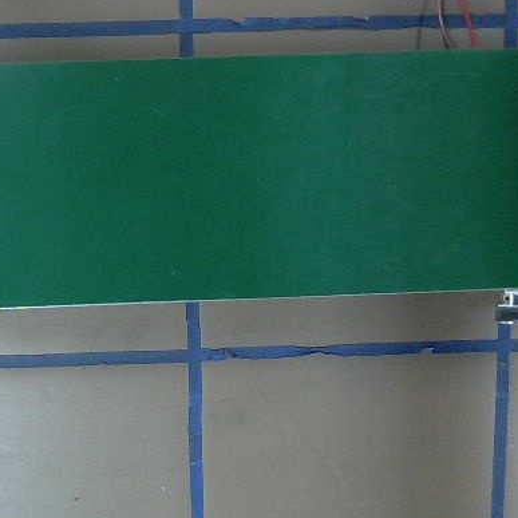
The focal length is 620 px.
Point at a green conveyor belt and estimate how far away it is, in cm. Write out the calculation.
Position in the image: (44, 184)
Opposite edges: (166, 60), (175, 299)
Span in pixels = sqrt((175 - 166)^2 + (299 - 60)^2) = 239 px
Actual span ≈ 14.8 cm
Depth = focal length * actual span / span in pixels = 620 * 14.8 / 239 = 38.4 cm
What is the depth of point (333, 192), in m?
0.393
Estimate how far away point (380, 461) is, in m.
0.487
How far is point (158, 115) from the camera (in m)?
0.387
